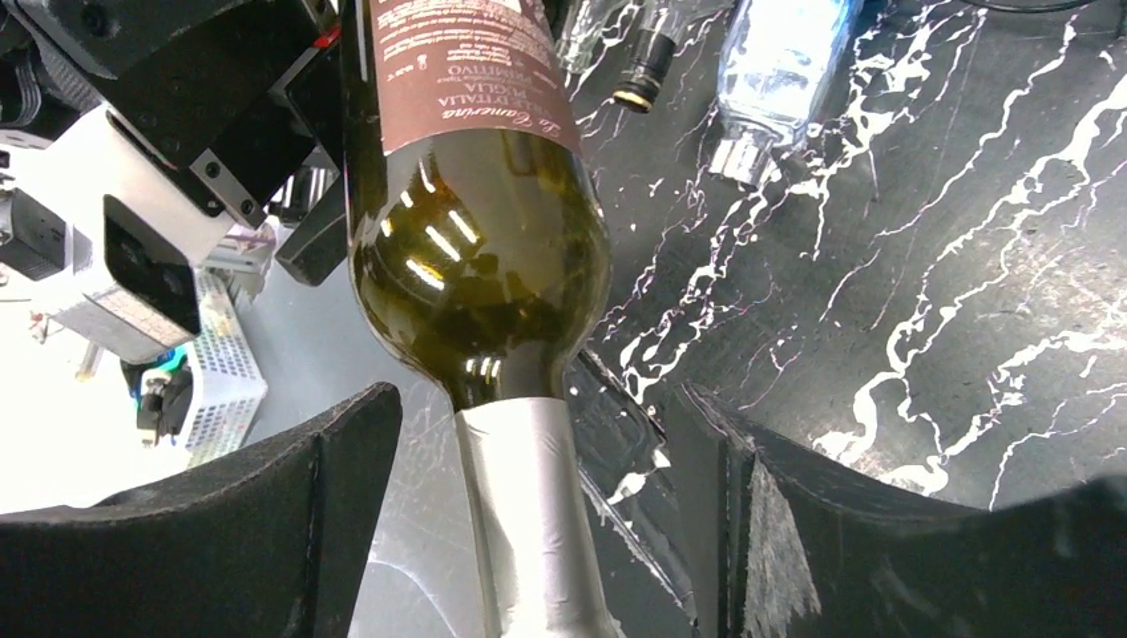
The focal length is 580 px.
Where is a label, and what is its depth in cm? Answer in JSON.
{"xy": [467, 69], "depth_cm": 14.8}
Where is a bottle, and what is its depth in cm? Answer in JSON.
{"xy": [479, 246], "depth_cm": 13.2}
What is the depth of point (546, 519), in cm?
12.0
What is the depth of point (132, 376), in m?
0.842
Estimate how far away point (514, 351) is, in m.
0.132
